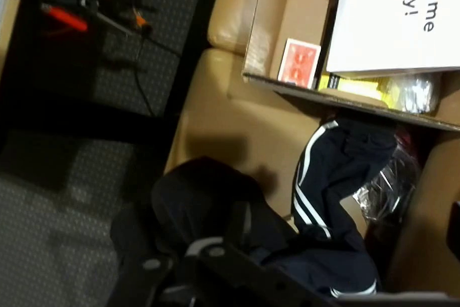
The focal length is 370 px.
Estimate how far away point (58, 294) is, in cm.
142.4
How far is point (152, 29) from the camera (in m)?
1.29
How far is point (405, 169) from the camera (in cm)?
63.9
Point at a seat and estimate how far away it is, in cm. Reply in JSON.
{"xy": [256, 116], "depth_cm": 74.9}
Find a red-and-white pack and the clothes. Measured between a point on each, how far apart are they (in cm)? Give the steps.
Red-and-white pack: at (299, 63), depth ≈ 70.7 cm
Clothes: at (331, 264), depth ≈ 51.4 cm
Difference across the image ≈ 34.5 cm
Depth difference = 70.7 - 51.4 = 19.3 cm
Total distance = √(difference across the image² + depth difference²) = √(34.5² + 19.3²) = 39.5 cm
